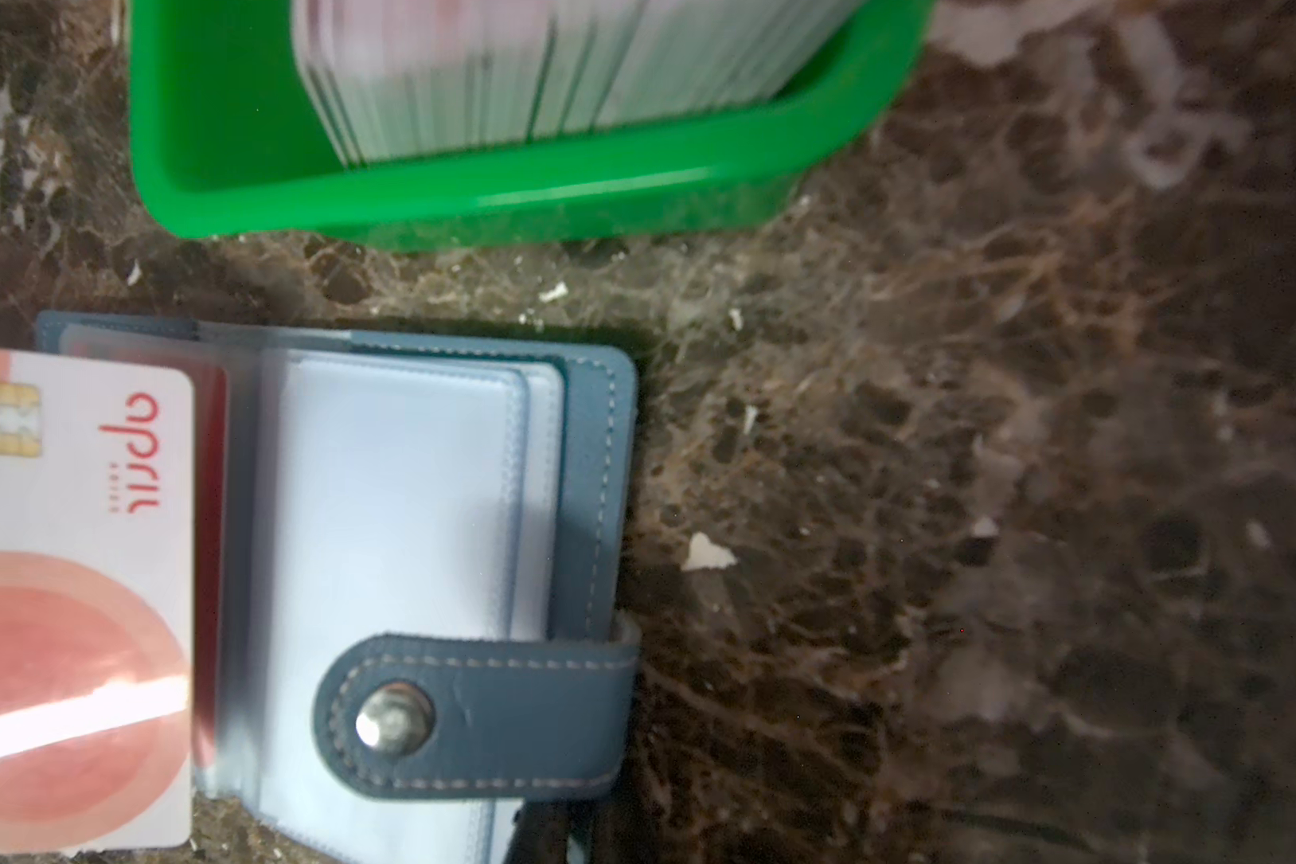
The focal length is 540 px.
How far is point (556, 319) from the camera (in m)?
0.098
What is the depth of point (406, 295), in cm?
10.9
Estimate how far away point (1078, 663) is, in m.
0.074
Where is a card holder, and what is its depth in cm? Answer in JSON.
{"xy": [427, 454], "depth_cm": 9.2}
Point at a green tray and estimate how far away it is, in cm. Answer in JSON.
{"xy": [236, 165], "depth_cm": 7.8}
